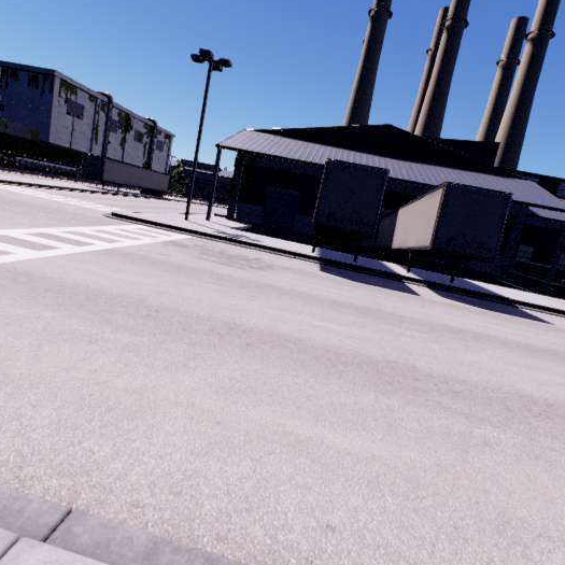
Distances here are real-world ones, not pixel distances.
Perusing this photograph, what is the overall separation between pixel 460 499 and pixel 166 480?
254 centimetres

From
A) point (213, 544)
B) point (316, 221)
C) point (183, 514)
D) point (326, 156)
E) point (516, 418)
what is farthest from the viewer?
point (326, 156)

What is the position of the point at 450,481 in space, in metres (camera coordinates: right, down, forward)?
(1.59, 1.87, 3.39)

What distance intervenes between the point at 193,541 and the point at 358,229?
43.0ft

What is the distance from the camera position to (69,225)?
1285 centimetres

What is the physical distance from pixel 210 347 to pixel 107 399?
1799 millimetres

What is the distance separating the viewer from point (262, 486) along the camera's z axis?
286 cm

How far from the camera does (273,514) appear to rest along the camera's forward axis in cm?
264

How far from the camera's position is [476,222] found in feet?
45.8

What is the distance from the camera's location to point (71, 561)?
1788 millimetres

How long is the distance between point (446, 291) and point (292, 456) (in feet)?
47.9

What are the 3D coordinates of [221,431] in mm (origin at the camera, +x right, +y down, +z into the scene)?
(-591, 1415, 3405)

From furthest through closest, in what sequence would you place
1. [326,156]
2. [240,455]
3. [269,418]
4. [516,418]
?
[326,156] > [516,418] > [269,418] > [240,455]

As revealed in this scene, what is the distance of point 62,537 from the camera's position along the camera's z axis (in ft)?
6.90

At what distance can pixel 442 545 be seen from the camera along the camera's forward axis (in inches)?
106

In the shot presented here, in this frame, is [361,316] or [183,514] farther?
[361,316]

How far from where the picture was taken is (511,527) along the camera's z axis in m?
3.00

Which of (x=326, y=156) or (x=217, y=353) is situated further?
(x=326, y=156)

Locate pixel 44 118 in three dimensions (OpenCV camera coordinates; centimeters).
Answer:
(-3788, -2615, 5310)

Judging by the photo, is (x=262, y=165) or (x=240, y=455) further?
(x=262, y=165)

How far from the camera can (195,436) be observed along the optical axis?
3260 mm

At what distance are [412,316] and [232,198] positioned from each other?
77.9 feet

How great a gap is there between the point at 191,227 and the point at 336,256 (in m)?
7.97
